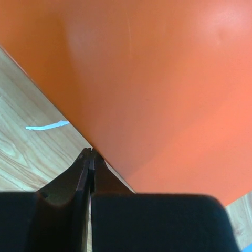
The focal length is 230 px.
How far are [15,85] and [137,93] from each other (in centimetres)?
8.2

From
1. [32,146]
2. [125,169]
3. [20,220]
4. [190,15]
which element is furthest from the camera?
[32,146]

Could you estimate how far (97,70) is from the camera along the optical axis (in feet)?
0.37

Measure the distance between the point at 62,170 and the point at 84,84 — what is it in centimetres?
10.8

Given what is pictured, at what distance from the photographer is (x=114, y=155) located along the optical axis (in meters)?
0.14

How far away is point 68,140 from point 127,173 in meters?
0.06

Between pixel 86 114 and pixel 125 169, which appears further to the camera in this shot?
pixel 125 169

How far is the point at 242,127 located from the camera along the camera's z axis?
157mm

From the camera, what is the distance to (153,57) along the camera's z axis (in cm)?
12.0

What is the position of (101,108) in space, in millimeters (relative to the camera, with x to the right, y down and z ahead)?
(-14, -10, 125)

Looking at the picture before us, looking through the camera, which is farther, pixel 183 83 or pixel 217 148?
pixel 217 148

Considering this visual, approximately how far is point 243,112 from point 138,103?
0.07 m

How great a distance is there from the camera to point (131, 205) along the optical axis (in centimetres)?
3.3

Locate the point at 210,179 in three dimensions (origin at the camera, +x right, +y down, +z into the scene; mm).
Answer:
(62, 39, 174)

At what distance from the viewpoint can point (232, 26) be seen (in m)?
0.12

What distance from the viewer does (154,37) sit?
4.54 inches

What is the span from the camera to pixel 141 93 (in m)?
0.13
